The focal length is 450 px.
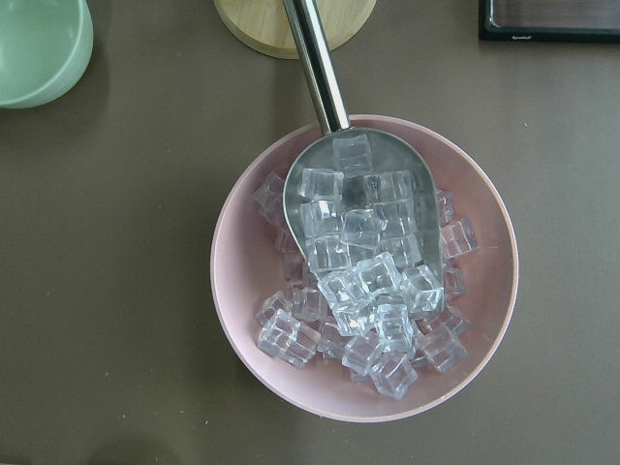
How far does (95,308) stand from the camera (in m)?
0.405

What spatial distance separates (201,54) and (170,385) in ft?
0.987

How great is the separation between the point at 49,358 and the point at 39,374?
1.7 centimetres

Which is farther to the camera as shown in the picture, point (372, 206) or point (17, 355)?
point (17, 355)

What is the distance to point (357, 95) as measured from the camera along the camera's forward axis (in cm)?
40.4

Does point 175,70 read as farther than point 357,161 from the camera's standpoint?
Yes

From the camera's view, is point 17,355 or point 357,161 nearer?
point 357,161

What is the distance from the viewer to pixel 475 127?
39.9 centimetres

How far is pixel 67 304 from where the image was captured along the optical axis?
40.6cm

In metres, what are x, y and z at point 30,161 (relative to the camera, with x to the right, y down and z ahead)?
(-0.258, -0.064, 0.411)

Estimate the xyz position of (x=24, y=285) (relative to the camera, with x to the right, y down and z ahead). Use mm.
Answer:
(-261, 50, 408)

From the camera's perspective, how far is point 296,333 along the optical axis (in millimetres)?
338

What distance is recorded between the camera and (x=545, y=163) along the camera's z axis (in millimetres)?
395

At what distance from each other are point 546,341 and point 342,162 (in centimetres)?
24.9

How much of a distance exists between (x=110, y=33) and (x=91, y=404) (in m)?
0.340

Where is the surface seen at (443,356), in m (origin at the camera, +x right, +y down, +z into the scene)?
(0.095, 0.090, 0.319)

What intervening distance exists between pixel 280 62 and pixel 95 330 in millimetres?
296

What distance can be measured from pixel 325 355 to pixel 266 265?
8.6 centimetres

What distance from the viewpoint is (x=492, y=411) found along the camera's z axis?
39.1 cm

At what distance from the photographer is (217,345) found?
401 mm

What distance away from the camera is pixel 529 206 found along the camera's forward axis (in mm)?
395
